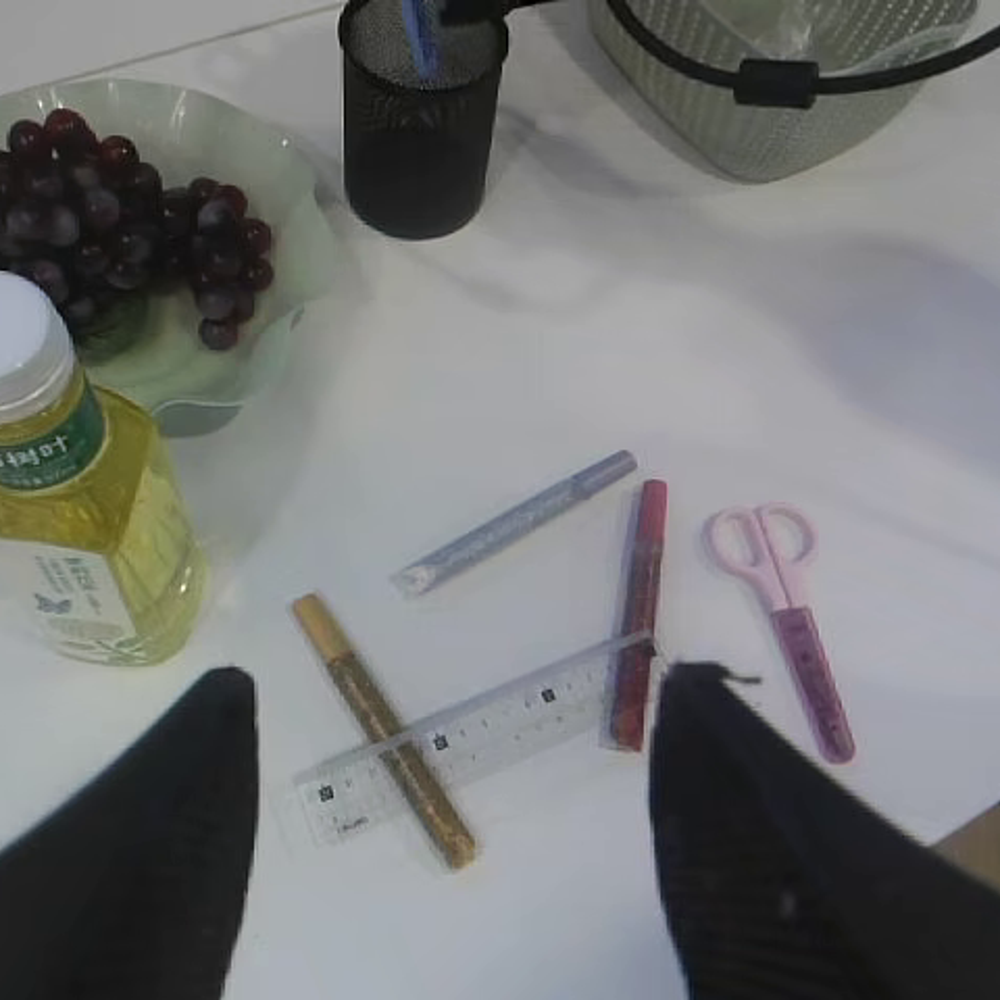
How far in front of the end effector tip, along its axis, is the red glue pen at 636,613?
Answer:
approximately 30 centimetres
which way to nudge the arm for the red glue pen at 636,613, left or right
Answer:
right
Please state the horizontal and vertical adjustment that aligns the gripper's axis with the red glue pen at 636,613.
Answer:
9 centimetres right and 15 centimetres down
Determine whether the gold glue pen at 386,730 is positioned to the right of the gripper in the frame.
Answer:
no
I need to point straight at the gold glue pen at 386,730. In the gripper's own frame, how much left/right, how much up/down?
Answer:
3 centimetres left and 19 centimetres down
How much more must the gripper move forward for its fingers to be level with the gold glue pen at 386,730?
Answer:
approximately 26 centimetres
